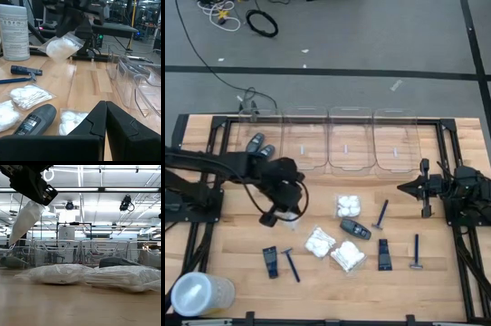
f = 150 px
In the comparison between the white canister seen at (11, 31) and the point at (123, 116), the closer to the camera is the point at (123, 116).
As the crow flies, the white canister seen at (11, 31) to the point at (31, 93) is 33 centimetres.
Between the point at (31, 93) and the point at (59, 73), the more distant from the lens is the point at (59, 73).
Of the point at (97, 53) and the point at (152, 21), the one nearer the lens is the point at (97, 53).
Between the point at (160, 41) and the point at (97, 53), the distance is 500 centimetres.
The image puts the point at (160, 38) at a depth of 479 centimetres.
